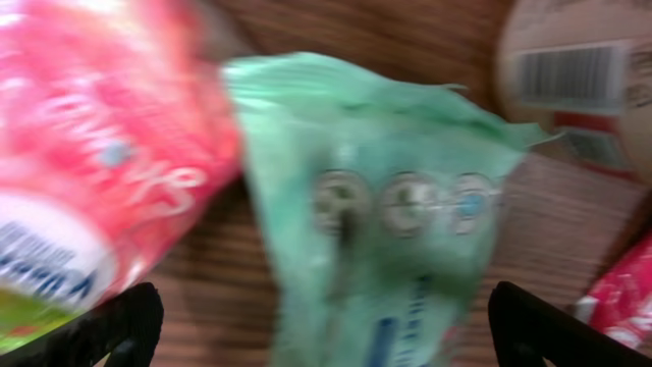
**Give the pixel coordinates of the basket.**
I'd need a view that shows the basket, and this one doesn't.

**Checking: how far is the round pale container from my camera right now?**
Its depth is about 3.0 inches.

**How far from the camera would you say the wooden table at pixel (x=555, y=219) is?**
Maybe 5.2 inches.

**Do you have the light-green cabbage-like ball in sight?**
no

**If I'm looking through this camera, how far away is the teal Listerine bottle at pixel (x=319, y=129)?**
The camera can't see the teal Listerine bottle from here.

